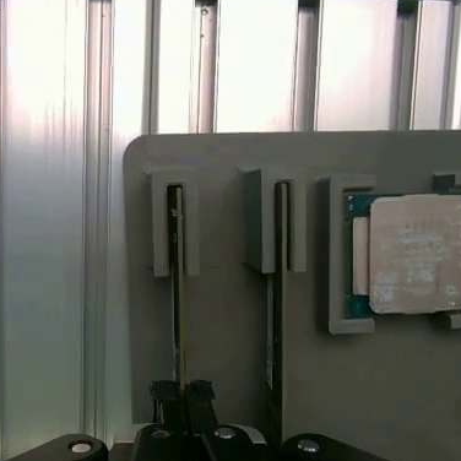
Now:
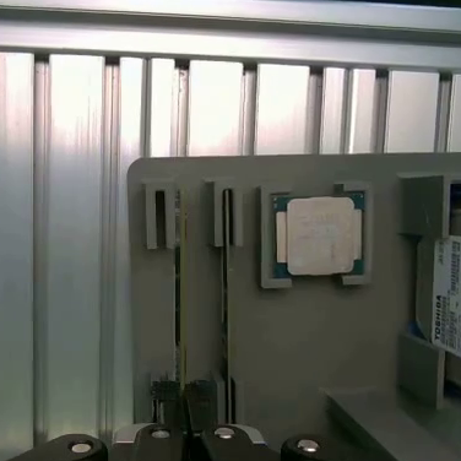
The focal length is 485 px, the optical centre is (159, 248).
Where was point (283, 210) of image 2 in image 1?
[364, 214]
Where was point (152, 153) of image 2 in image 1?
[161, 128]
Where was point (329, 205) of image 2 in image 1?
[433, 207]
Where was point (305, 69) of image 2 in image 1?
[392, 2]
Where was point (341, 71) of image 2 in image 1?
[445, 5]
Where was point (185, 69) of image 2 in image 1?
[211, 3]
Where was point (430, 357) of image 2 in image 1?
out of view
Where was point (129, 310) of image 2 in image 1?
[126, 364]
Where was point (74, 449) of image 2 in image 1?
on the gripper
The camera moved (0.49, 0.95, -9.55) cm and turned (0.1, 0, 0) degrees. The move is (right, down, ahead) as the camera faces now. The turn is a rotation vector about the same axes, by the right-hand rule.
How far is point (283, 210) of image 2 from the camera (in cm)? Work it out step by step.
In image 1: (364, 214)
Lens distortion: small
With the camera's turn undone = (364, 214) rotated by (-0.1, 0, 0) degrees = (364, 215)
Parallax in x = 364 - 283 = 81 px
Pixels from centre = 364 - 159 = 205 px
Depth = (focal length * move right - pixels from centre * move ahead) / parallax = (485 * 0.49 - 205 * (-9.55)) / 81 = (237.65 - (-1957.75)) / 81 = 2195.4 / 81 = 27.1 cm
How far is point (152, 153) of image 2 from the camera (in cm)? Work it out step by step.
In image 1: (161, 128)
Lens distortion: small
With the camera's turn undone = (161, 128) rotated by (-0.1, 0, 0) degrees = (161, 129)
Parallax in y = 129 - 153 = -24 px
Pixels from centre = 129 - 248 = -119 px
Depth = (focal length * move down - pixels from centre * move ahead) / parallax = (485 * 0.95 - (-119) * (-9.55)) / (-24) = (460.75 - 1136.45) / (-24) = -675.7 / (-24) = 28.2 cm
